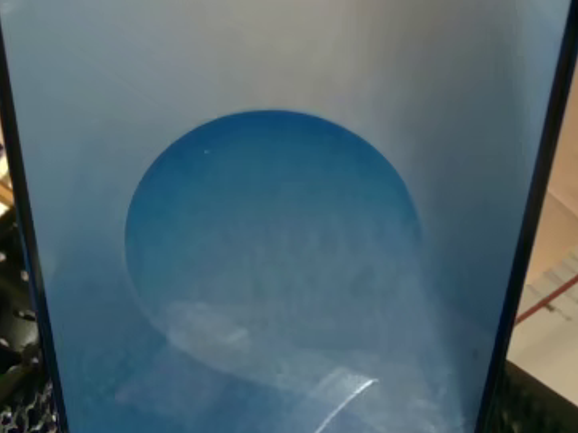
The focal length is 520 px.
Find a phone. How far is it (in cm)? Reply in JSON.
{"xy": [285, 74], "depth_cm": 6.8}
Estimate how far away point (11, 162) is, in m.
0.07
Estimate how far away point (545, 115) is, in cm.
6.9
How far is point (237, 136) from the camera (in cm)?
7.1
